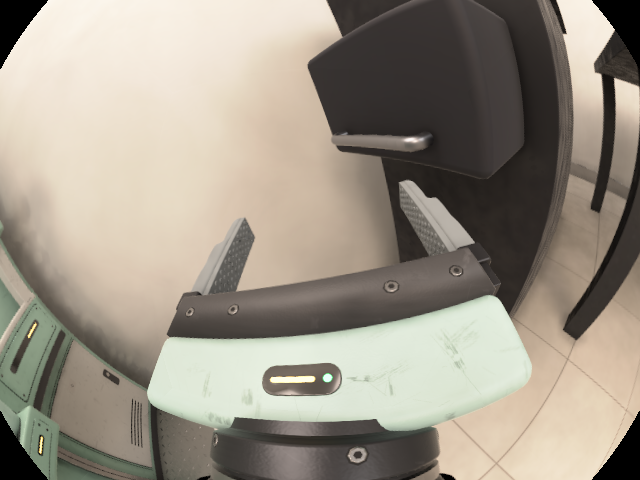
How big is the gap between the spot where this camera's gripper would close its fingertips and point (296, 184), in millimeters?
379

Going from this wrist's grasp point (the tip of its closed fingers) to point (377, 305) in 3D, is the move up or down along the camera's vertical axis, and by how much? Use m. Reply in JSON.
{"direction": "down", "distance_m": 0.038}

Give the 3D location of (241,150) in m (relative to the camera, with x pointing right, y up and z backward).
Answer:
(-0.168, 0.192, -0.421)

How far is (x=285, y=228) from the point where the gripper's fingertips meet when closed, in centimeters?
40.1

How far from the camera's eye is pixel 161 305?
0.461 m

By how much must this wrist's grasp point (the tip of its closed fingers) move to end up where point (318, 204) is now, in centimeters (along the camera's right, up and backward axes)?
(-0.5, 7.1, -40.5)

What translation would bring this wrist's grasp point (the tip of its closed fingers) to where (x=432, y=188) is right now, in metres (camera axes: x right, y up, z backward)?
(0.174, 0.060, -0.152)

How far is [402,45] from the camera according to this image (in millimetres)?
105

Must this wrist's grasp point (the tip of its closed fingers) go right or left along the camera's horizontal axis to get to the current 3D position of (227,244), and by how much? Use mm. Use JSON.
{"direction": "left", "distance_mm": 59}

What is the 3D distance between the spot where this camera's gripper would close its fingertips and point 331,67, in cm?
17.0

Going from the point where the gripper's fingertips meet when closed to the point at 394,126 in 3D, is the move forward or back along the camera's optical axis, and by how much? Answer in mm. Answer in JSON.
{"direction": "forward", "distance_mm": 19}

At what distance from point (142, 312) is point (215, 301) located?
60.9cm

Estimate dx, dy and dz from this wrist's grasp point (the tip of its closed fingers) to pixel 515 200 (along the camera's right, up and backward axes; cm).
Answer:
(22.5, 2.5, -2.7)

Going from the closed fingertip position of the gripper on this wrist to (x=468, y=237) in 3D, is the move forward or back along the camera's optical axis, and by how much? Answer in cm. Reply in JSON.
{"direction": "back", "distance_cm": 7.1}

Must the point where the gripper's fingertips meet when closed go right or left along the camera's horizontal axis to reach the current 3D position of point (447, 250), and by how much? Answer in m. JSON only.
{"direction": "right", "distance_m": 0.052}

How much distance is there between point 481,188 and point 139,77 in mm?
634

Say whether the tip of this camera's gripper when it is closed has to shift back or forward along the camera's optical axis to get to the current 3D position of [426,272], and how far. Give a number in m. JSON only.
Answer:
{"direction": "back", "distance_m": 0.093}

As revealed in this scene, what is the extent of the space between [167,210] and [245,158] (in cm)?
20.9

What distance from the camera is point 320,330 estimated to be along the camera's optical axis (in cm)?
5.3

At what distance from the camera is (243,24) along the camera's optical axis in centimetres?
28.7
